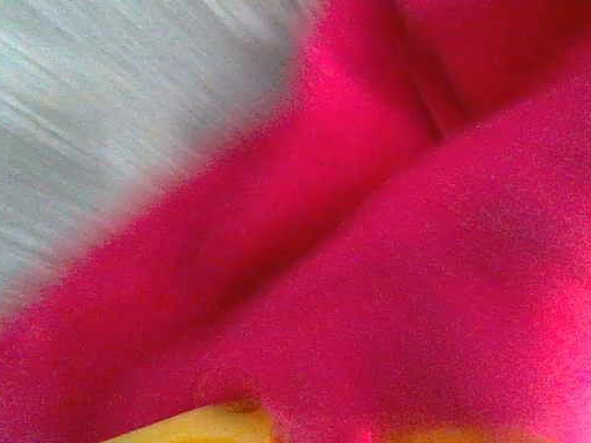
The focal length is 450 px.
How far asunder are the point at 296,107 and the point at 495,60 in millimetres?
54

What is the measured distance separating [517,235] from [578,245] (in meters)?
0.011

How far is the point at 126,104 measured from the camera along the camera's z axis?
0.093m

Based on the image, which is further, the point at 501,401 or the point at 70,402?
the point at 70,402

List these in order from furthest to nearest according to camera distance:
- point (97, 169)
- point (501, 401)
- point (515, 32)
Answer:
point (515, 32)
point (97, 169)
point (501, 401)

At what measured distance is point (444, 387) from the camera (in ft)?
0.234

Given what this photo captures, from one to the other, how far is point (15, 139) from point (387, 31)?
9.1 centimetres

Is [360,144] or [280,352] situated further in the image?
[360,144]

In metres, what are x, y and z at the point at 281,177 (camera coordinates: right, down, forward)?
(-0.003, -0.011, 0.111)

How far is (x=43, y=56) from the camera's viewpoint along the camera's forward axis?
8.6 centimetres

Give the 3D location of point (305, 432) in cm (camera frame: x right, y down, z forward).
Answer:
(0.2, 3.6, 7.5)

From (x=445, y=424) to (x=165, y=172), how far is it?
0.073 metres

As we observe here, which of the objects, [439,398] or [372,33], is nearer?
[439,398]

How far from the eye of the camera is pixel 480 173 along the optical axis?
9.4 centimetres

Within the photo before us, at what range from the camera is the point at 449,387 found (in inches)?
2.81

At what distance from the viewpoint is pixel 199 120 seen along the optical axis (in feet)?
0.330

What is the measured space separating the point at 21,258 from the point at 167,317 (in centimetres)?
3.3

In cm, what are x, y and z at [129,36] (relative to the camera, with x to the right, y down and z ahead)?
(-3.3, -3.7, 9.2)

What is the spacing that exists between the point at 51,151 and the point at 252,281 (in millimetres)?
50

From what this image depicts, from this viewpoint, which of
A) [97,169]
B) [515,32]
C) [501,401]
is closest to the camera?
[501,401]

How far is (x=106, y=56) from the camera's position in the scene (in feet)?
0.298

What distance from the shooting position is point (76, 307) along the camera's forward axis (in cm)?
9.8

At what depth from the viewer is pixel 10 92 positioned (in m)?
0.084
